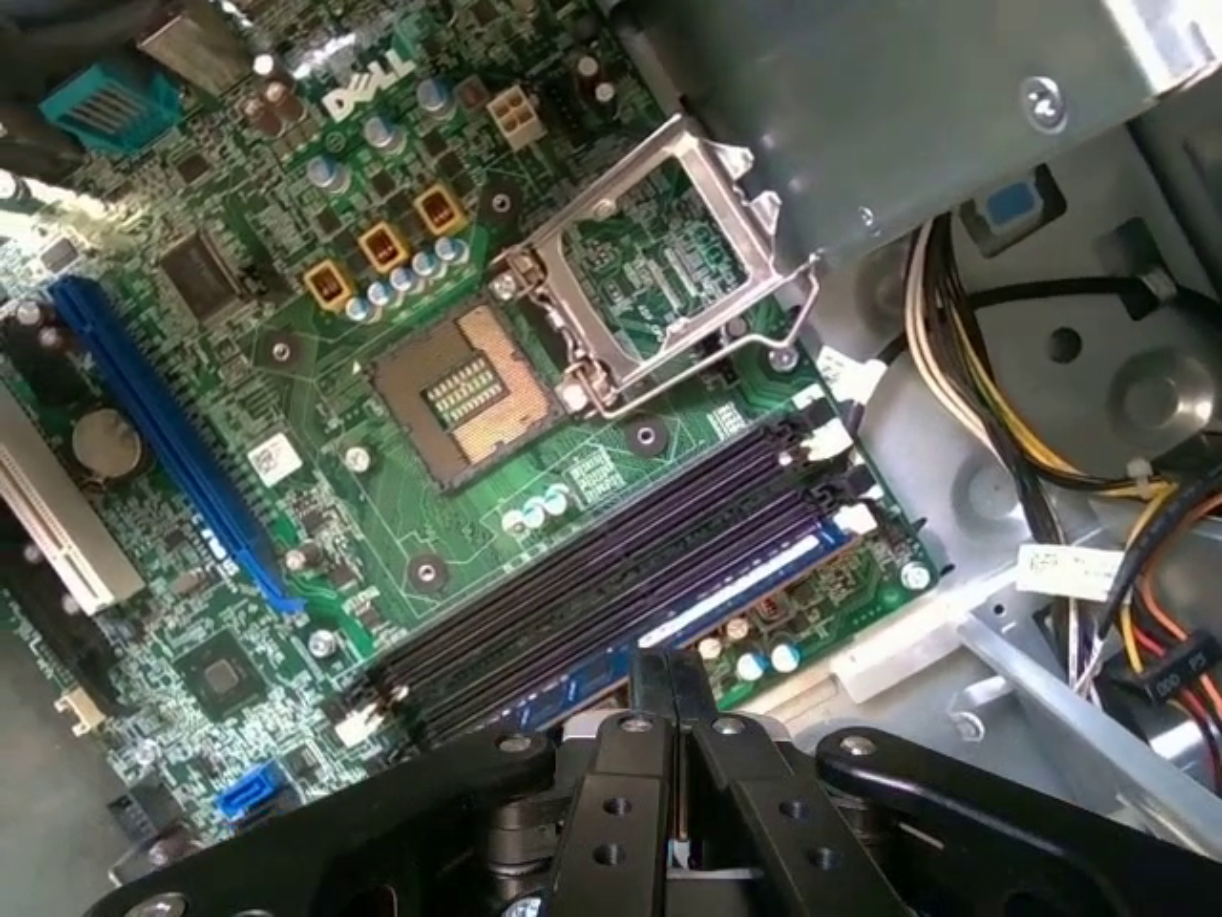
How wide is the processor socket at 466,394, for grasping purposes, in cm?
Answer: Around 4.0 centimeters.
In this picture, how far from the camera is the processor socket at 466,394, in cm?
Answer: Around 21.2 centimeters.
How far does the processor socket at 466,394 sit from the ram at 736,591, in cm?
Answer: Around 9.1 centimeters.
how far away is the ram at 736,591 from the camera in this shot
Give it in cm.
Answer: Around 19.5 centimeters.
